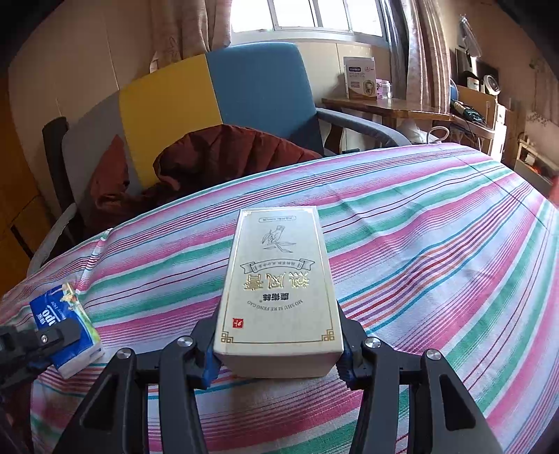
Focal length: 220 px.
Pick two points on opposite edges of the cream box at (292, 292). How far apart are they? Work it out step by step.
Actual size ~ 5.1 cm
Endpoints: (223, 292), (333, 292)
Size in the image = 333 - 223 = 110 px
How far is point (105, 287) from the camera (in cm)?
17.8
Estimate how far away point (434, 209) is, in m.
0.198
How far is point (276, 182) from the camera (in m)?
0.283
